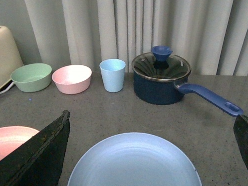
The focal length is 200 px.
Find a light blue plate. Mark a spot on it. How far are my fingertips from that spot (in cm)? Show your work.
Where the fingertips would meet: at (149, 120), depth ≈ 10.0 cm
Light blue plate: at (135, 165), depth ≈ 38.2 cm
Ahead = object depth - fingertip depth = 38.2 - 10.0 = 28.2 cm
Right of the fingertips ≈ -0.6 cm
Down from the fingertips ≈ 15.2 cm
Total distance = sqrt(ahead^2 + right^2 + down^2) = sqrt(28.2^2 + (-0.6)^2 + 15.2^2) = 32.0 cm
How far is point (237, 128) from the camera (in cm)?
9.8
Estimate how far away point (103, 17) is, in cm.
61.2
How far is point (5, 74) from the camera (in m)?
0.614
